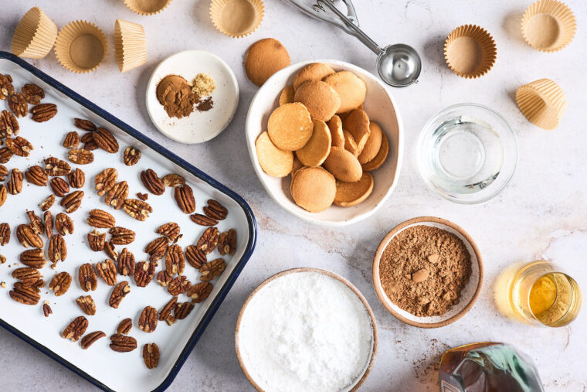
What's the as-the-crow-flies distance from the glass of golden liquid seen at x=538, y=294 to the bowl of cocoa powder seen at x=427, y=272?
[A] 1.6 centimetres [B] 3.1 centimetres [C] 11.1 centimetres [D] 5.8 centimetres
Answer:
C
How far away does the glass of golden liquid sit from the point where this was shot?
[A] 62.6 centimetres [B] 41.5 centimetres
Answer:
A
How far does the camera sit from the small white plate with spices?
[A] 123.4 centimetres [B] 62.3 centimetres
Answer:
B
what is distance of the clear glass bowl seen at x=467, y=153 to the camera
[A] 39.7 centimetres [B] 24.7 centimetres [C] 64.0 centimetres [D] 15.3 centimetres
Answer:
C
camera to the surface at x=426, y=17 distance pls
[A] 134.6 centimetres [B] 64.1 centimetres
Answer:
B
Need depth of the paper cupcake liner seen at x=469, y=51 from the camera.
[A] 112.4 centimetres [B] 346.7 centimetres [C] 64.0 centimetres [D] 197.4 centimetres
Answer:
C
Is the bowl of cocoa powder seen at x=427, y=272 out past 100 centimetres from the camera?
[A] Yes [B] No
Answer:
B
